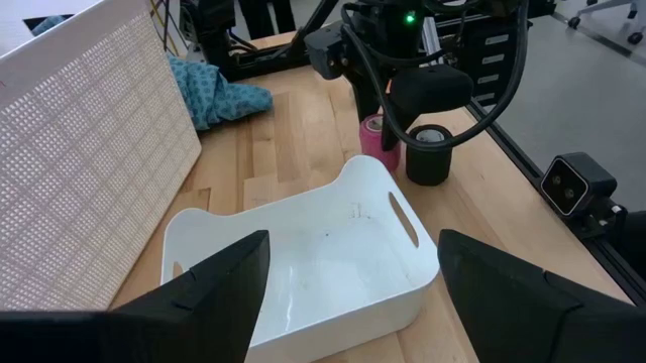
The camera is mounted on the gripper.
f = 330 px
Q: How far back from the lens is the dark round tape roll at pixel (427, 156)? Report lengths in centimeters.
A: 34.2 cm
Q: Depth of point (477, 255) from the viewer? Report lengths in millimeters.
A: 83 mm
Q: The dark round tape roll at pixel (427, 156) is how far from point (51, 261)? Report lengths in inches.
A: 13.7 in
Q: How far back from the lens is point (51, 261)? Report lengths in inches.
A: 10.2 in
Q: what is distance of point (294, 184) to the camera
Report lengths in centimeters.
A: 40.7 cm
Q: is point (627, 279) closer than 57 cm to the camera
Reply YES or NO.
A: YES
